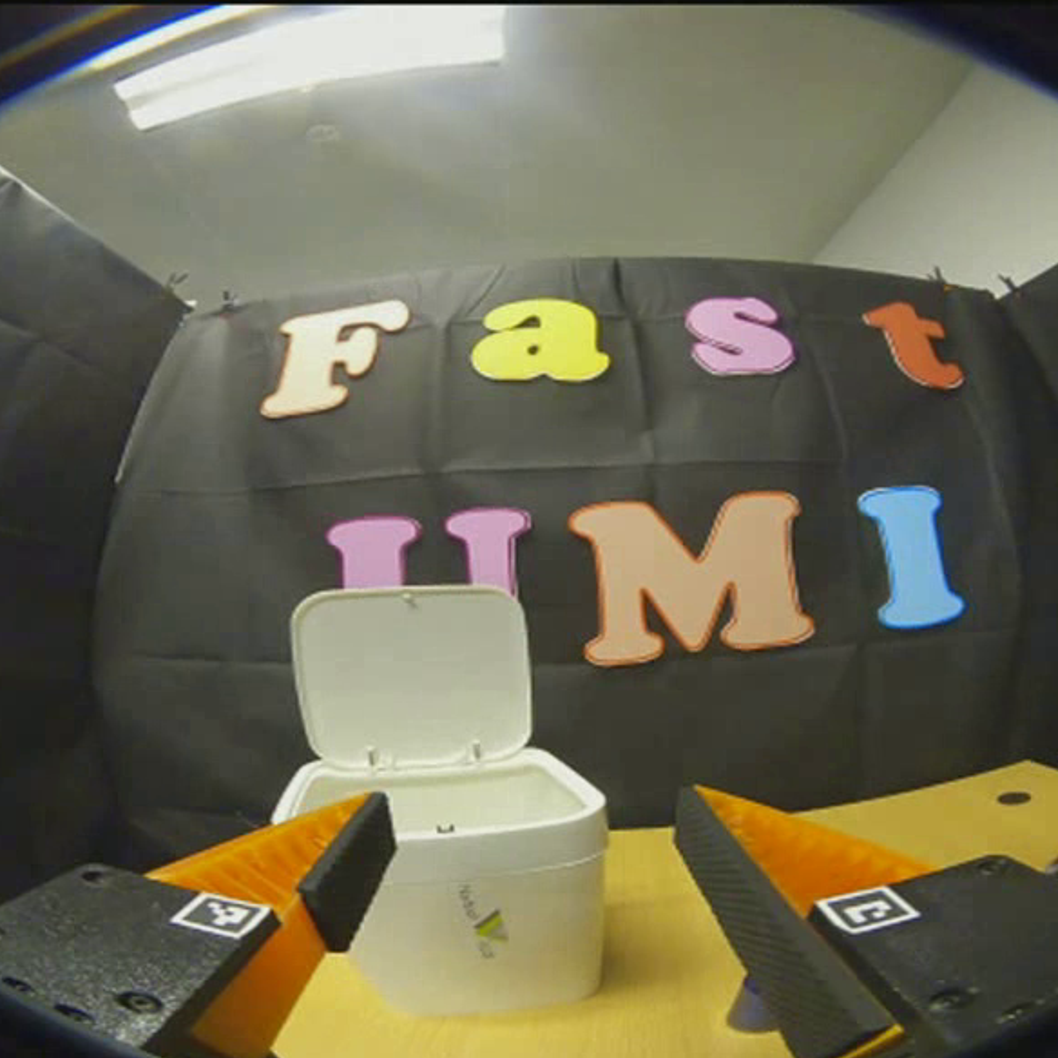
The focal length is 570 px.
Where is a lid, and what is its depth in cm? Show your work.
Pixel: (413, 653)
Edge pixels: (296, 680), (530, 674)
Apparent span = √((530 − 296)² + (680 − 674)²) = 234 px
Real span ≈ 19.4 cm
Depth = focal length × real span ÷ apparent span = 570 × 19.4 ÷ 234 = 47.3 cm
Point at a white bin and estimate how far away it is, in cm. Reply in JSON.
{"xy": [477, 942], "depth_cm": 31.6}
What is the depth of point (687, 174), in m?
1.551
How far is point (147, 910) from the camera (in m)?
0.060
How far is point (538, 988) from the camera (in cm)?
34.0
